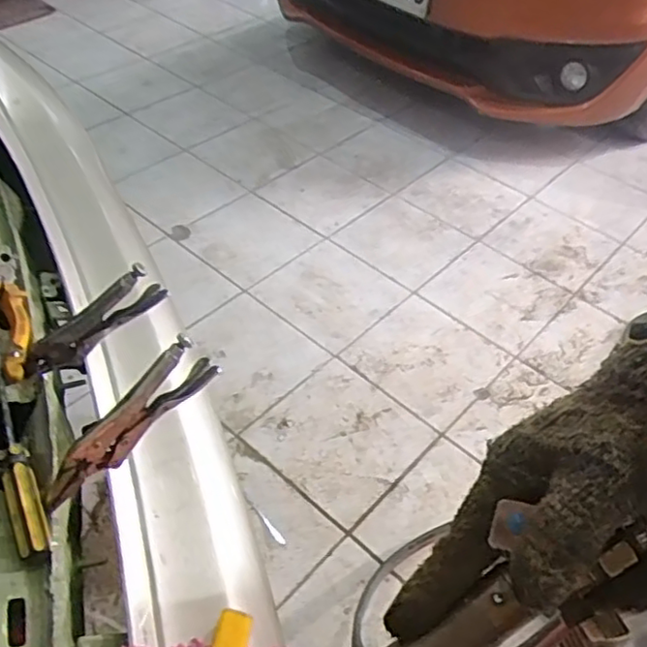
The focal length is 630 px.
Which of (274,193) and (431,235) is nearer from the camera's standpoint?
(431,235)

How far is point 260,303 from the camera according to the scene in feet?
5.552

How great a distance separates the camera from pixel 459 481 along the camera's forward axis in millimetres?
1294

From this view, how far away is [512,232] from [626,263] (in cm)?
33.6

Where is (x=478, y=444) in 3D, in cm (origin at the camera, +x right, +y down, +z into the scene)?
(33.4, 25.9, 136.3)

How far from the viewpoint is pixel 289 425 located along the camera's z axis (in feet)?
4.529

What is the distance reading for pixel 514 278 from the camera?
1.789 metres

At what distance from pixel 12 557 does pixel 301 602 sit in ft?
2.563

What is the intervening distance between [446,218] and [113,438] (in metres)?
1.713

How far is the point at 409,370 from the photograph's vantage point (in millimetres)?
1504

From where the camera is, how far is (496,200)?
6.812 ft

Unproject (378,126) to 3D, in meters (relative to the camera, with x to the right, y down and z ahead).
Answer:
(0.216, -0.778, 2.502)

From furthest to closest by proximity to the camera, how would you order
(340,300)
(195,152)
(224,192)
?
(195,152)
(224,192)
(340,300)

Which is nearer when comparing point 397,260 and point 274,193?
point 397,260

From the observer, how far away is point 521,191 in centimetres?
214.8

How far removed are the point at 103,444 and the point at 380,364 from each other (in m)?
1.109

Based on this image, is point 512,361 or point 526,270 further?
point 526,270

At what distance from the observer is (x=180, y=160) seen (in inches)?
92.72

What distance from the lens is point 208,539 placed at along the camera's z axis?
49.3cm

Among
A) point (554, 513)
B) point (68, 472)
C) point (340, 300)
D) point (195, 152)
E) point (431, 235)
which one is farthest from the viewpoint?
point (195, 152)

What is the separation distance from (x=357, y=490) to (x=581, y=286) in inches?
36.82

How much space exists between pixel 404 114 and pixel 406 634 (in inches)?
101.32

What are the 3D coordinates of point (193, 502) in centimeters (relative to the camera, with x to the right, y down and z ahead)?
(-10.6, 14.5, 51.4)
